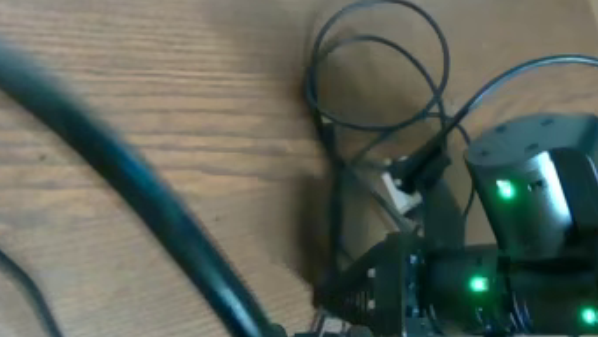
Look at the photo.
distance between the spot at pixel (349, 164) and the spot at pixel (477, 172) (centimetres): 22.2
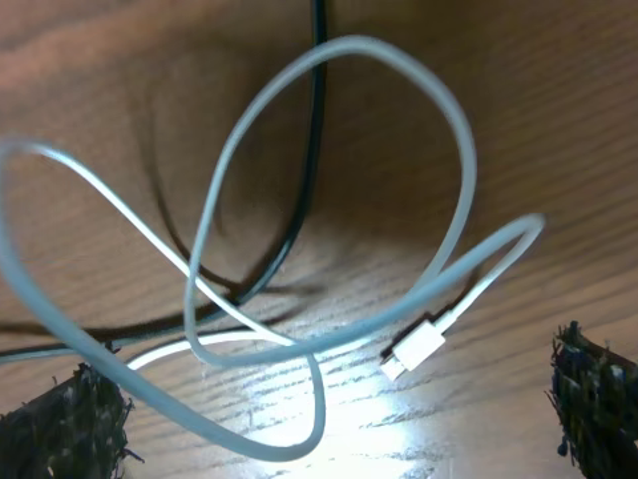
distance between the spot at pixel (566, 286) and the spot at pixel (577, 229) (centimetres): 2.0
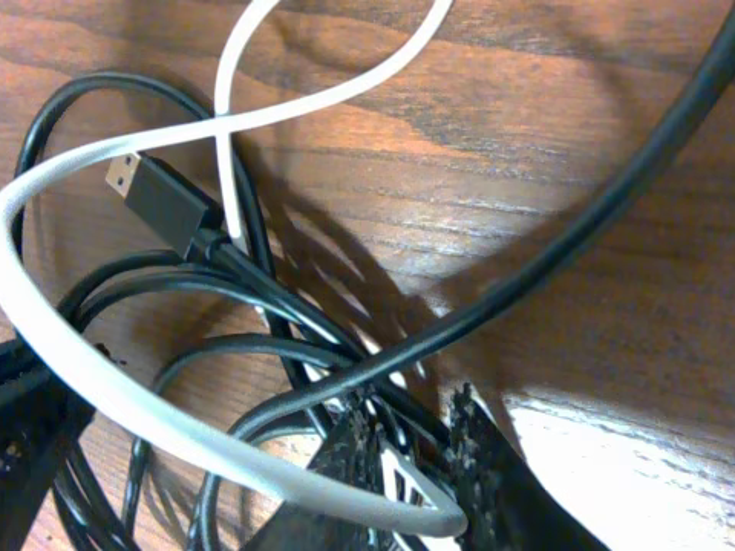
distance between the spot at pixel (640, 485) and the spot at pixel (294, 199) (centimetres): 9.8
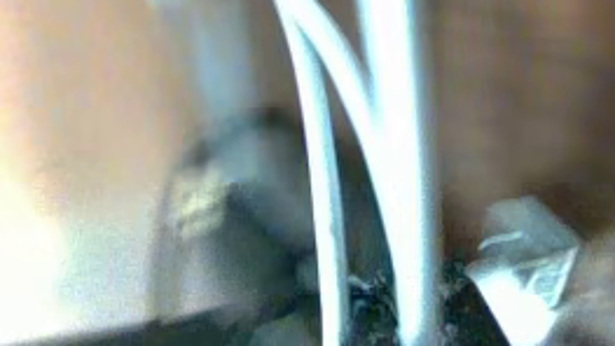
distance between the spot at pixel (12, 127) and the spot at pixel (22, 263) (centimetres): 8.1
